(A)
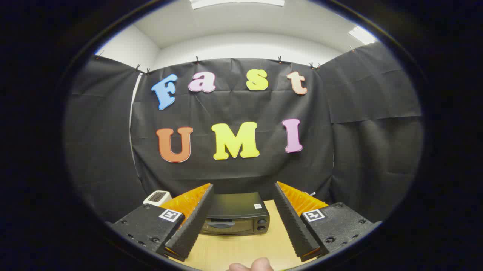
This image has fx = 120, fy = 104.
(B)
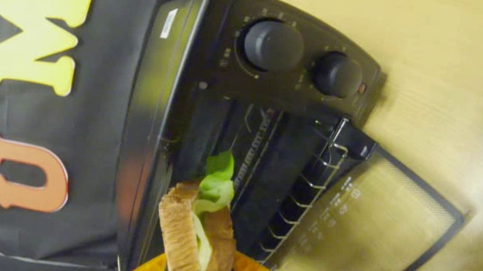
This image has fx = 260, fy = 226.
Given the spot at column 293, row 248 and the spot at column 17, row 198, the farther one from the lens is the spot at column 17, row 198.
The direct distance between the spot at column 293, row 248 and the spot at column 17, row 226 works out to 98.1 cm.
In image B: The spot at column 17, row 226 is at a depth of 64.7 cm.
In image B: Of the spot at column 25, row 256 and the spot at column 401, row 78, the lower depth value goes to the spot at column 401, row 78.
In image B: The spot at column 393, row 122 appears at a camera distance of 20.9 cm.
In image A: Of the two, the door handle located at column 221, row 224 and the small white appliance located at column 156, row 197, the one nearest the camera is the door handle.
